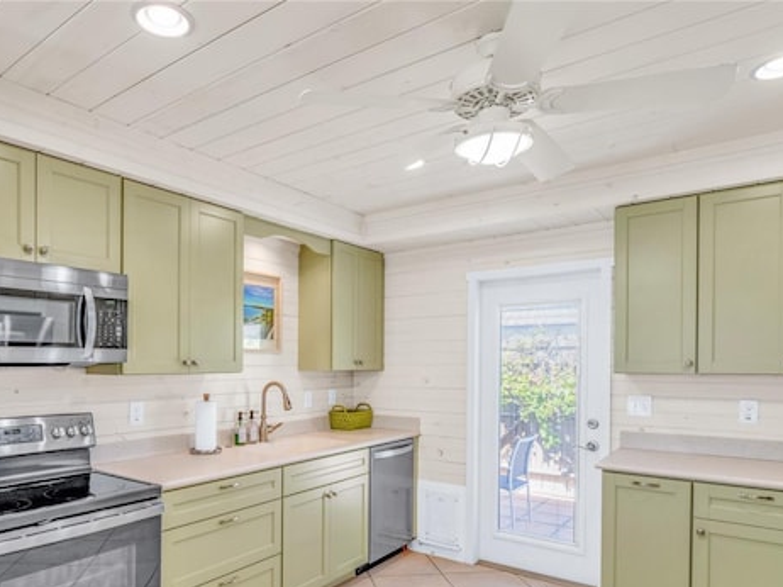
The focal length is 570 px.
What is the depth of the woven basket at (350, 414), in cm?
425.4
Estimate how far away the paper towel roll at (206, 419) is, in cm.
317.8
